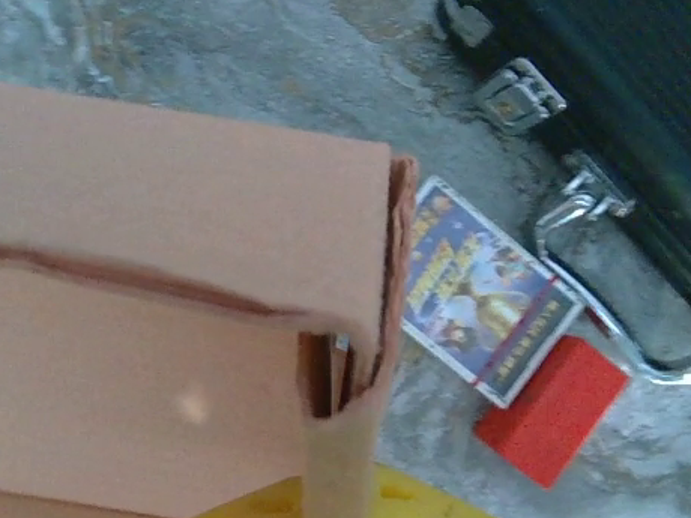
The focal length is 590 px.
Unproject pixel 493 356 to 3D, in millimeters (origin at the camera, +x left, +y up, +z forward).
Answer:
(-63, -42, 252)

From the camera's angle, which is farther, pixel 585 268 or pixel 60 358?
pixel 585 268

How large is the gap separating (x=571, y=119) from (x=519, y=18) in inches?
1.73

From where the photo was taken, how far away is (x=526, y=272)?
25.5 centimetres

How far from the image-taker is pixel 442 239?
250 mm

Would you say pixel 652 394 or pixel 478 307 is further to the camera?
pixel 652 394

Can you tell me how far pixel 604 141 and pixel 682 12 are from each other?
5.0 centimetres

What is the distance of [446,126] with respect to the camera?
0.886 feet

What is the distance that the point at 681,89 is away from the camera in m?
0.217

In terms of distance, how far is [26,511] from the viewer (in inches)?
5.93

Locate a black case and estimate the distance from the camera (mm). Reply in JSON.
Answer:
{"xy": [681, 84], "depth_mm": 217}

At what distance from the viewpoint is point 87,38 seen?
246 mm

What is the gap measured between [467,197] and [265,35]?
0.115 metres

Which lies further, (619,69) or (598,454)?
(598,454)

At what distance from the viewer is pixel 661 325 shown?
0.284 meters

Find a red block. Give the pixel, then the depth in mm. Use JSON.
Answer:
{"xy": [552, 407], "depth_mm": 245}

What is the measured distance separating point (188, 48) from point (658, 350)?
0.258 m

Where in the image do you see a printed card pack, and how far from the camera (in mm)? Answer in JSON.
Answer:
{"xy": [485, 287], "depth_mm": 252}

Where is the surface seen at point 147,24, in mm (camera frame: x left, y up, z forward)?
(85, 100, 250)

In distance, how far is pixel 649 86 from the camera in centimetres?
21.5
